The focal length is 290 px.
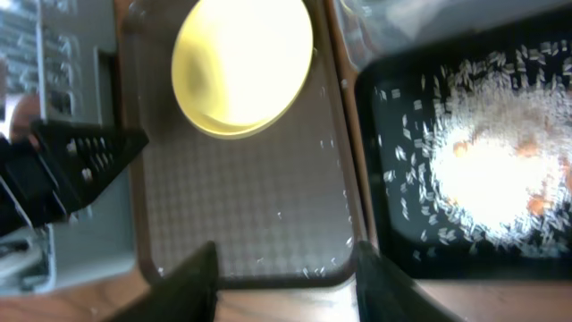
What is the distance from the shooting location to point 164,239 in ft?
1.237

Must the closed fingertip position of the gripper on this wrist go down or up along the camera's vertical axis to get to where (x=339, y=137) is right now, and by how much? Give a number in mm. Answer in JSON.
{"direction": "up", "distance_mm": 57}

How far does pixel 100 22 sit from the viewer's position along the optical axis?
428 mm

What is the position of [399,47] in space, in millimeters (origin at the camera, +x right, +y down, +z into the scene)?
(108, -104, 268)

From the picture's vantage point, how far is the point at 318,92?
304 mm

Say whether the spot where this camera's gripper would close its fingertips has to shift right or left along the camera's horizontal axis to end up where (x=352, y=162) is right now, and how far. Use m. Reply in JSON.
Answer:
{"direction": "right", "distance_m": 0.068}

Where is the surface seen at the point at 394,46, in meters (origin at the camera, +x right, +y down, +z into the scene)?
(0.105, -0.107, 0.271)

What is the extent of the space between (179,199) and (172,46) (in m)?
0.206

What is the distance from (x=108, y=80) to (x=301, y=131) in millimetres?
309

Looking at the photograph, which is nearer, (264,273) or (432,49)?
(432,49)

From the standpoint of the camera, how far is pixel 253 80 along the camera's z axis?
1.096 ft

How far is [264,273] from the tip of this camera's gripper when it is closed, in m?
0.239

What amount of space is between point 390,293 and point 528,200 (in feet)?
0.773

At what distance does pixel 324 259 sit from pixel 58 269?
289mm

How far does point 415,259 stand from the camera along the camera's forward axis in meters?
0.257

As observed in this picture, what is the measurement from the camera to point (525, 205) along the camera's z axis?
227mm

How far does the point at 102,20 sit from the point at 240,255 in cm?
40.1

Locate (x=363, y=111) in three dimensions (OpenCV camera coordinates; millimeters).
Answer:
(76, -46, 274)

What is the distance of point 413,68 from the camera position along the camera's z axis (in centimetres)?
25.8

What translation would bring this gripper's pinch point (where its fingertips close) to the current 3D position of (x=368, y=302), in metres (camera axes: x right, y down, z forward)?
(0.020, -0.001, -0.027)

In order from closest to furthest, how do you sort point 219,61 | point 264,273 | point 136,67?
point 264,273
point 219,61
point 136,67

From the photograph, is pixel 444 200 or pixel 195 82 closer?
pixel 444 200

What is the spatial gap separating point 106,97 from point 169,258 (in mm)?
245

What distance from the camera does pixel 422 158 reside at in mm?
261

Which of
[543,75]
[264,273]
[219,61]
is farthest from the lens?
[219,61]

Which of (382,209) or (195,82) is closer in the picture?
(382,209)

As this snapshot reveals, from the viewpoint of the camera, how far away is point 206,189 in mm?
355
